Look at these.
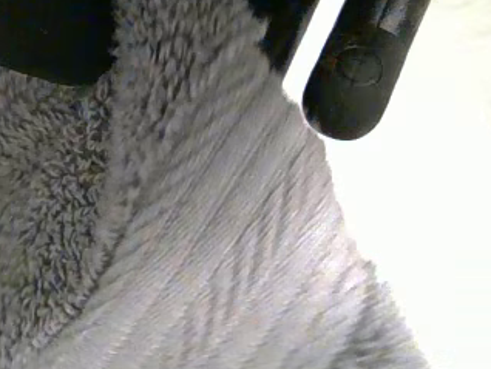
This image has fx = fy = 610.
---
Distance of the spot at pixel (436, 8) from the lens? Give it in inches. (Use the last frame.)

26.8

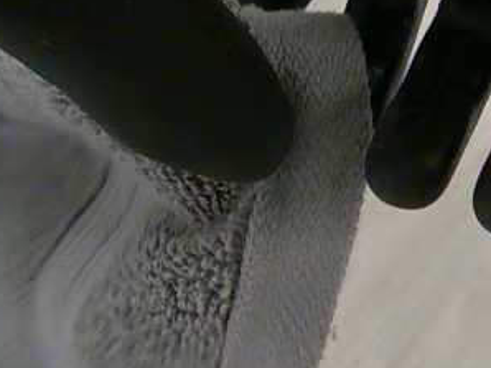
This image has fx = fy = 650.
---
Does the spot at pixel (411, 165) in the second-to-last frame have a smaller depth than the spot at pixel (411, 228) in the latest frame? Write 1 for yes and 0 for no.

1

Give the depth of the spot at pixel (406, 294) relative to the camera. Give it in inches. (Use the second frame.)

20.1

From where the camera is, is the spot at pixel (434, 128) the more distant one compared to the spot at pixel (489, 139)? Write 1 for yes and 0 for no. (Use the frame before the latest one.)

0

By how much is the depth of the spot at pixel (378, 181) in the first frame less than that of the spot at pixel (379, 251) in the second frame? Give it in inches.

4.7

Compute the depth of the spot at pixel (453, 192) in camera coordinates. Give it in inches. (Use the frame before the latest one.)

18.7

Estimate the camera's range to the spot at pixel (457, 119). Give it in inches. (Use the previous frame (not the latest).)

22.1

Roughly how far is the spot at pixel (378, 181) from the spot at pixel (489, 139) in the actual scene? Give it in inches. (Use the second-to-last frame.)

9.1

